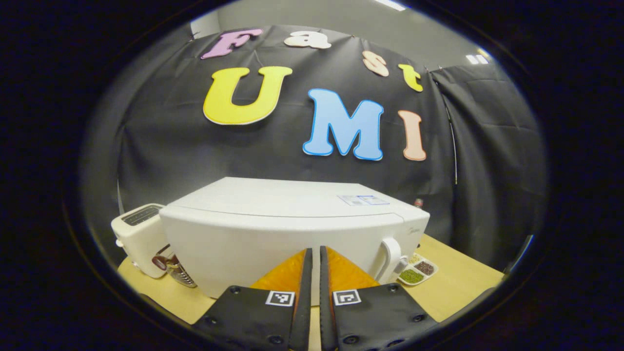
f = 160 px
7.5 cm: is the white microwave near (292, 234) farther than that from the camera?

yes

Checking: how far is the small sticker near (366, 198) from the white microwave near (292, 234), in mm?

approx. 199 mm

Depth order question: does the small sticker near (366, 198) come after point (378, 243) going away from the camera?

yes

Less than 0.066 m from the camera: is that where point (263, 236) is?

no

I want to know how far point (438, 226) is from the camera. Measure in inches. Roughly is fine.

approx. 29 in

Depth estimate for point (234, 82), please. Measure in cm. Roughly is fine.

approx. 46 cm

